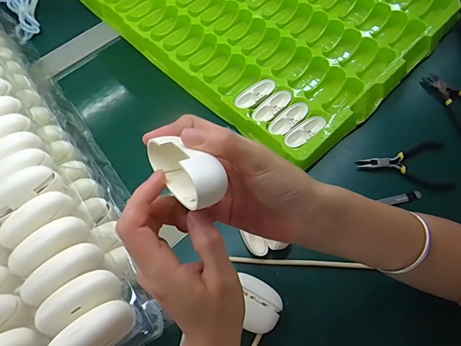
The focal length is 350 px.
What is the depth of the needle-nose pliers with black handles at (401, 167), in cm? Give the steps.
Opposite edges: (356, 168), (443, 144)
Real size ≈ 11.5 cm
Size in the image = √((443 - 356)² + (168 - 144)²) = 90 px
Distance = focal length × real size / size in the image = 350 × 11.5 / 90 = 44.7 cm
